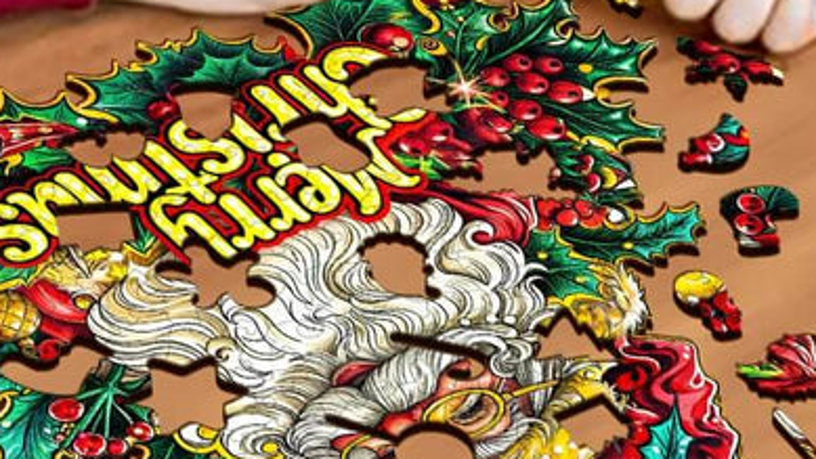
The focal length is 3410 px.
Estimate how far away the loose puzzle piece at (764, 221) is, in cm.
131.6
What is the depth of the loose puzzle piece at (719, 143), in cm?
136.1
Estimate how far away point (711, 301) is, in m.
1.259
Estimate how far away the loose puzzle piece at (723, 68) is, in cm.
142.8
